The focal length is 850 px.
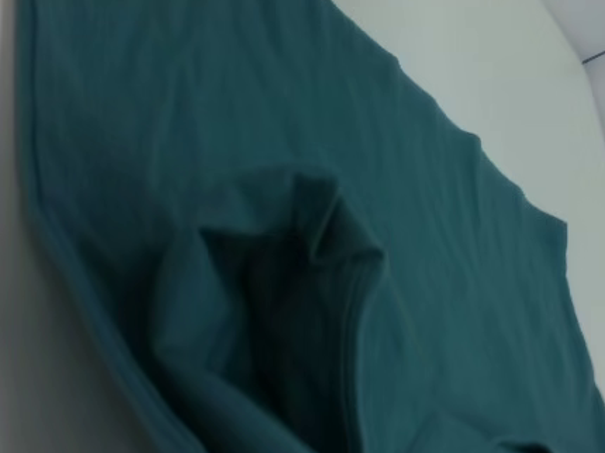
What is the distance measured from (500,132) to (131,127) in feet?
1.507

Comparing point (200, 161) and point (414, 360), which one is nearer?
point (200, 161)

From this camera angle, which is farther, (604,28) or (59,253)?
(604,28)

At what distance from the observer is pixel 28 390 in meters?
0.221

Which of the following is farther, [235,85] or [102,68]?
[235,85]

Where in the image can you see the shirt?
(272, 199)

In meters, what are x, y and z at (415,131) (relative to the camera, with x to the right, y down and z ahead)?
(0.069, -0.058, 0.525)

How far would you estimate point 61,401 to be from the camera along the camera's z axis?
22.8cm

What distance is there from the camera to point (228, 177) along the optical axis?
12.91 inches

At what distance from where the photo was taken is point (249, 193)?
0.307 meters

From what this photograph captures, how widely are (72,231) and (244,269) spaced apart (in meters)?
0.076

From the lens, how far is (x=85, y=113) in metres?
0.277

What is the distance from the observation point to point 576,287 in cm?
71.7

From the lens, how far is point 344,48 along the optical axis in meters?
0.479

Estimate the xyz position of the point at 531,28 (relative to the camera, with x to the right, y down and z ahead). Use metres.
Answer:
(0.247, -0.214, 0.949)

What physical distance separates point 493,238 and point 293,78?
0.220 metres

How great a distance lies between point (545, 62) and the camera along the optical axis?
0.941 meters

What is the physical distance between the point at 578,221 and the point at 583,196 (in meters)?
0.066
